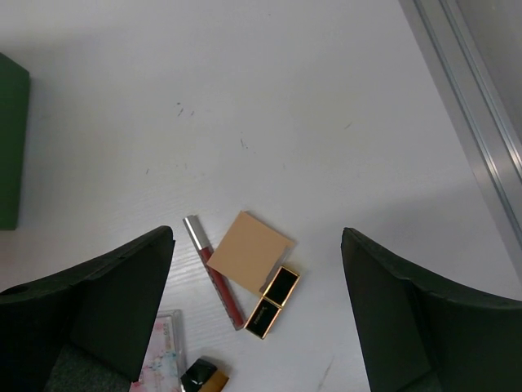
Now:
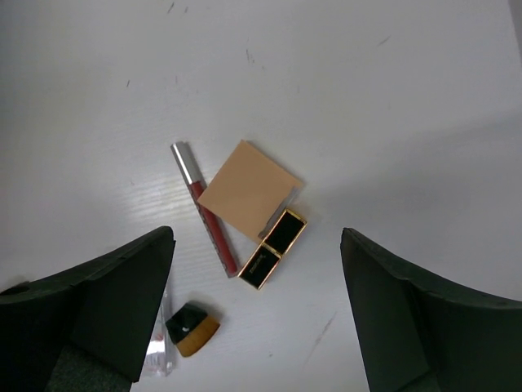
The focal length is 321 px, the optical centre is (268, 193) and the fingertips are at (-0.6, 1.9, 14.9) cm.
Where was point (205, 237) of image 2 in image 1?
[214, 296]
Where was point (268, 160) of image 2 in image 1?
[264, 226]
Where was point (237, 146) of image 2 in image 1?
[237, 216]
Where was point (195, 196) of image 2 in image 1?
[204, 260]
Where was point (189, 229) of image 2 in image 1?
[200, 290]
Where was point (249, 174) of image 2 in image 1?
[249, 238]
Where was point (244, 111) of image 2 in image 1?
[241, 187]
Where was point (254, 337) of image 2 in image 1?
[261, 387]
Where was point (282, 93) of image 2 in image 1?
[271, 171]
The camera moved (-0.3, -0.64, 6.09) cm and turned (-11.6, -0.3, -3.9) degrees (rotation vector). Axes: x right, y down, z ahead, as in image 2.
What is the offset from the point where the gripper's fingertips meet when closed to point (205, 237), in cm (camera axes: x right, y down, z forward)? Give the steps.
Match in image 1: (214, 296)
Lens distortion: small
Without the rotation = (214, 296) rotated by (11.6, 0.3, 3.9) degrees = (213, 224)
Parallax in y = 224 - 237 = -13 px
Pixels from centre = 224 - 193 = 31 px
Depth = (focal length * move down - pixels from centre * move ahead) / parallax = (321 * (-0.64) - 31 * 6.09) / (-13) = (-205.44 - 188.79) / (-13) = -394.23 / (-13) = 30.3 cm
Right of the camera = (x - centre x) * depth / focal length = (205 - 268) * 30.3 / 321 = -5.9 cm
Down from the camera = (y - centre y) * depth / focal length = (237 - 193) * 30.3 / 321 = 4.2 cm
From the fingertips = (right, down, depth) - fingertips = (-5.9, 4.2, 30.3) - (-0.6, 1.9, 14.9) = (-5.3, 2.3, 15.4) cm
Between the fingers? no
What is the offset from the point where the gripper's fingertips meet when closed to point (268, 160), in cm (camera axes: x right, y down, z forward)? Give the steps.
Match in image 1: (264, 226)
Lens distortion: small
Without the rotation = (264, 226) rotated by (11.6, 0.3, 3.9) degrees = (266, 161)
Parallax in x = 266 - 268 = -2 px, too small to triangulate
Depth ≈ 28.5 cm
Right of the camera = (x - centre x) * depth / focal length = (268 - 268) * 28.5 / 321 = 0.0 cm
Down from the camera = (y - centre y) * depth / focal length = (160 - 193) * 28.5 / 321 = -2.9 cm
From the fingertips = (right, down, depth) - fingertips = (0.0, -2.9, 28.5) - (-0.6, 1.9, 14.9) = (0.6, -4.8, 13.6) cm
Between the fingers? no
